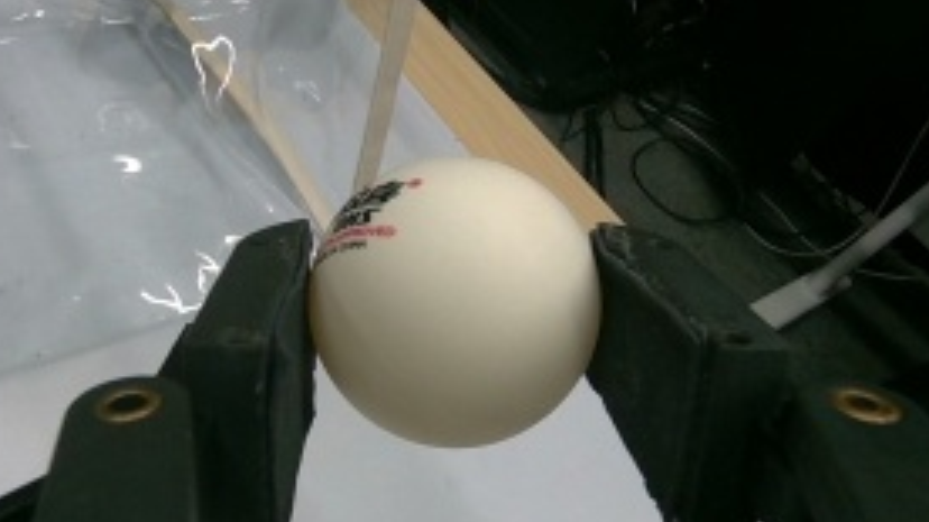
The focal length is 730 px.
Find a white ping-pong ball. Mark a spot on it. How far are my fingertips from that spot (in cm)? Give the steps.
Where the fingertips would meet: pixel (450, 280), depth ≈ 11.2 cm
White ping-pong ball: pixel (456, 298), depth ≈ 8.6 cm
Ahead = object depth - fingertip depth = 8.6 - 11.2 = -2.6 cm
Right of the fingertips ≈ -0.1 cm
Down from the fingertips ≈ 0.0 cm
Total distance = sqrt(ahead^2 + right^2 + down^2) = sqrt((-2.6)^2 + (-0.1)^2 + 0.0^2) = 2.6 cm
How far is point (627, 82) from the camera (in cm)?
178.6
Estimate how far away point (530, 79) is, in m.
1.706
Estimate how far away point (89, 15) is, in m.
0.422
